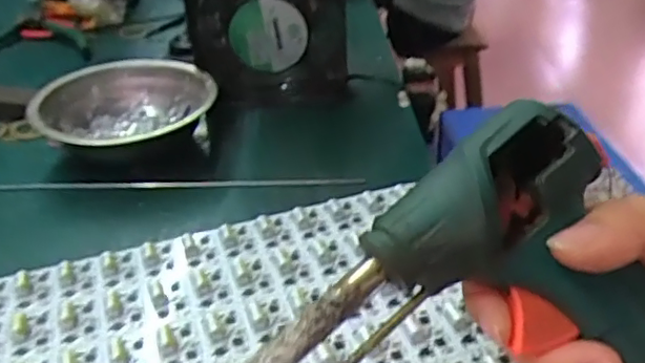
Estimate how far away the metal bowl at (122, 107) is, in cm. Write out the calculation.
Edge pixels: (27, 120), (215, 83)
Physical size ≈ 14.0 cm
Size in pixels = √((215 − 27)² + (120 − 83)²) = 192 px
Focal length ≈ 640 px
Distance = focal length × physical size / size in pixels = 640 × 14.0 / 192 = 46.7 cm
